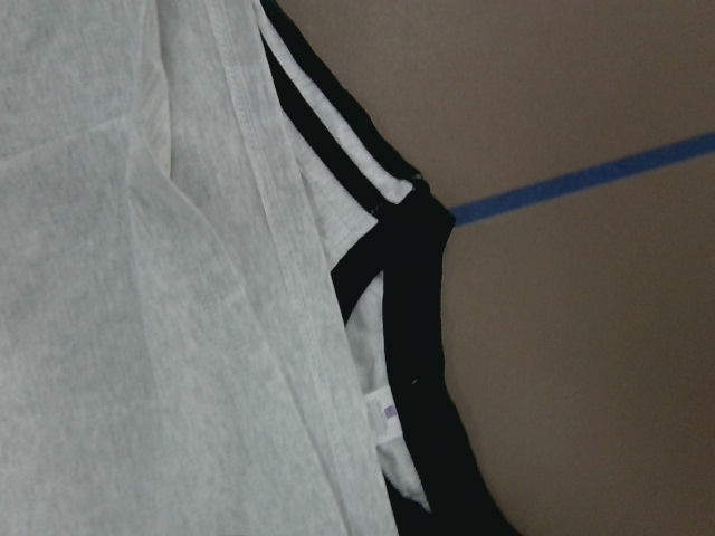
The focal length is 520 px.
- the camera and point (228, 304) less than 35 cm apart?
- yes
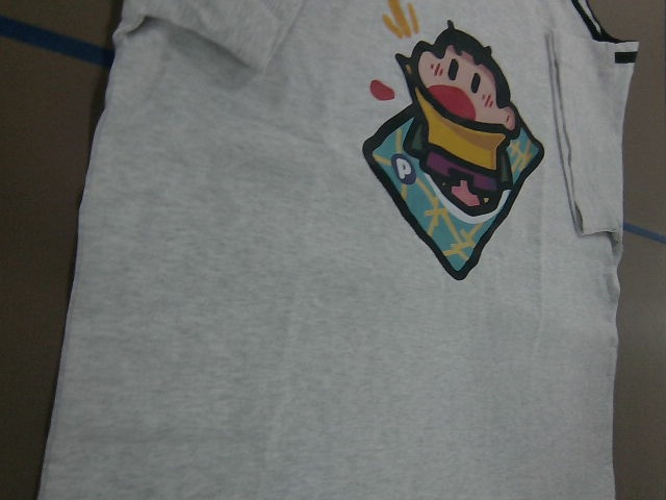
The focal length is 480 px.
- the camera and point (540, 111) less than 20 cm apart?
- no
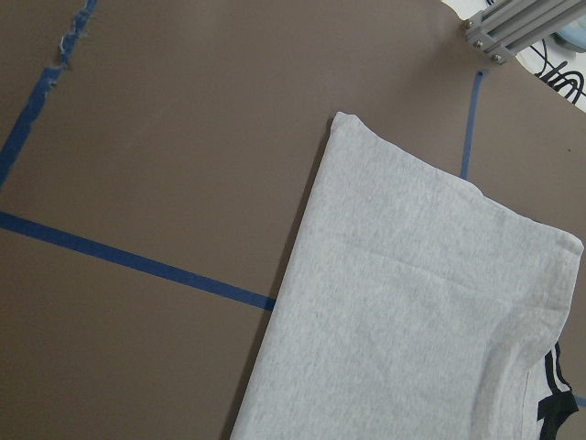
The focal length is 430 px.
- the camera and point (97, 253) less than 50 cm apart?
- yes
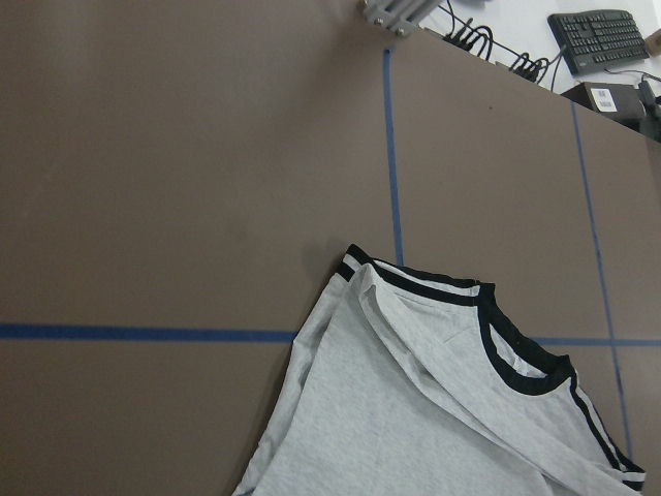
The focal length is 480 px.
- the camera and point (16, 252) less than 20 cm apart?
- no
